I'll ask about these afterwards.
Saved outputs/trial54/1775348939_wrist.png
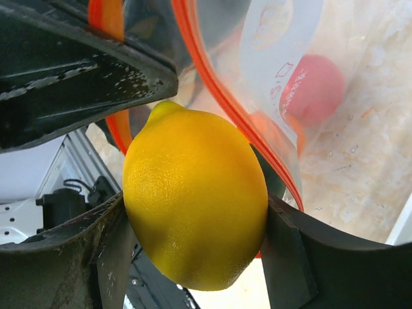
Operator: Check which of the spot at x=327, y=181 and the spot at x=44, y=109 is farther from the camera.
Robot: the spot at x=327, y=181
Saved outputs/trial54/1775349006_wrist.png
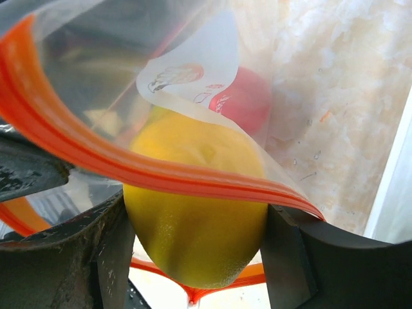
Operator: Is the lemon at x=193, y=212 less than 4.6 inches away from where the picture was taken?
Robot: yes
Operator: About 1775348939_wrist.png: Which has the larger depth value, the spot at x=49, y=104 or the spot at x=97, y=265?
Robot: the spot at x=49, y=104
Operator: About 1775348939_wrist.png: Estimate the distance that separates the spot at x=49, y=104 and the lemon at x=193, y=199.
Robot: 2.9 inches
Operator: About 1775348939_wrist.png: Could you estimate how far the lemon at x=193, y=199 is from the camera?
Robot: 3.6 inches
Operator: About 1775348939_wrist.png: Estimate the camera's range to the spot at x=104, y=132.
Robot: 17.9 inches
